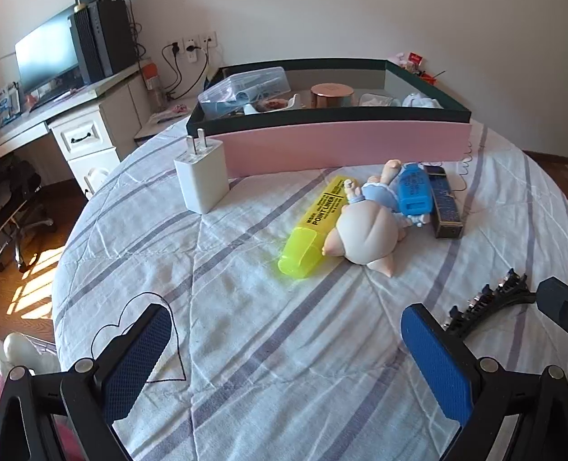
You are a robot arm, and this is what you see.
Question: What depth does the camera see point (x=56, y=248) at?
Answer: ~1215 millimeters

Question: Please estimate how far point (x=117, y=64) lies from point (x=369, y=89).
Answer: ~1114 millimeters

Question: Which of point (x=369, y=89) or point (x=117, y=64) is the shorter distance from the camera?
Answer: point (x=369, y=89)

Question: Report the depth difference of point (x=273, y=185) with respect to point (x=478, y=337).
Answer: ~114 millimeters

